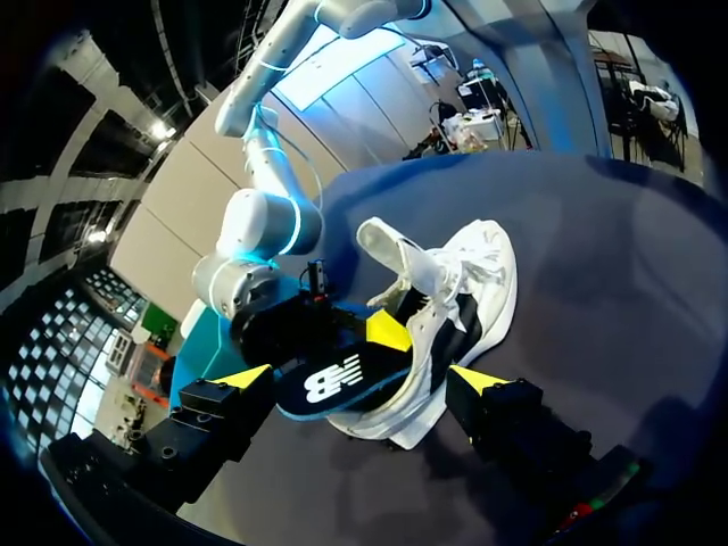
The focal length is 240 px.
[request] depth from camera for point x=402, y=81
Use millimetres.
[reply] 2019 millimetres
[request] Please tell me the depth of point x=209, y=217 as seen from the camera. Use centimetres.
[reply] 188.3 centimetres
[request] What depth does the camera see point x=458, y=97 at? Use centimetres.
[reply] 201.6 centimetres
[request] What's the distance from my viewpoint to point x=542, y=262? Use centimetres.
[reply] 23.7 centimetres
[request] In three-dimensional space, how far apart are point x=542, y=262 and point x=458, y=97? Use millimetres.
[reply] 2871 millimetres
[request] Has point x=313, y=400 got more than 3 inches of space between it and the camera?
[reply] Yes
